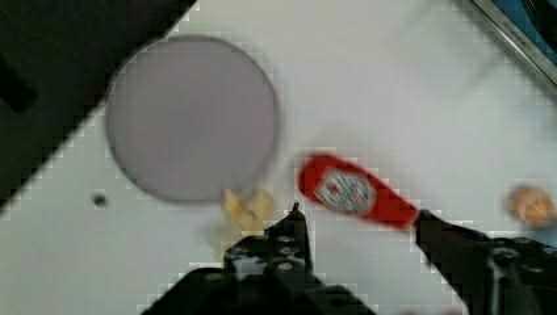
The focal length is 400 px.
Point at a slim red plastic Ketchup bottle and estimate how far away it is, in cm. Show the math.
Pixel: (336, 184)
Edge pixels: (350, 214), (366, 173)
Apparent span = √((366 − 350)² + (214 − 173)²) = 44 px
Real span ≈ 6.3 cm
Depth = focal length × real span / apparent span = 400 × 6.3 / 44 = 57.3 cm
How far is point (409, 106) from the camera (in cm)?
59.6
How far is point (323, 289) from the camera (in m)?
0.090
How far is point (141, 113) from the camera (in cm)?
56.4
